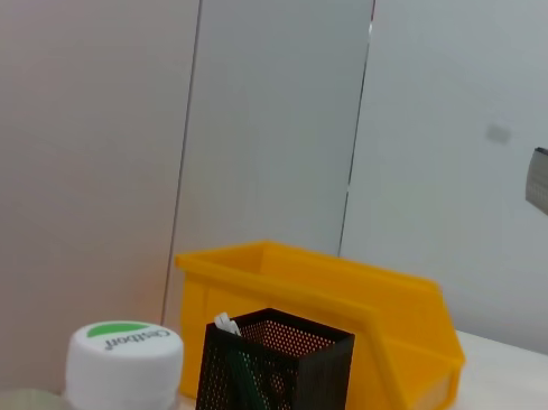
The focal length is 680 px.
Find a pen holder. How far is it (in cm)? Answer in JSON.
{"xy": [275, 378], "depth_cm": 40.3}
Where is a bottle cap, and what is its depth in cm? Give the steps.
Location: (123, 371)
Opposite edges: (67, 366), (179, 377)
Size in the image = √((179 - 67)² + (377 - 366)²) = 113 px
Physical size ≈ 3.1 cm
Depth = focal length · physical size / size in the image = 680 · 3.1 / 113 = 18.7 cm
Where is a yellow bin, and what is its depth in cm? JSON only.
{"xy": [407, 363], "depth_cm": 59.7}
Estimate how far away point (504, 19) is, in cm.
92.4
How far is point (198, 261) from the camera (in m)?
0.56
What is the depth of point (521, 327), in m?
0.92
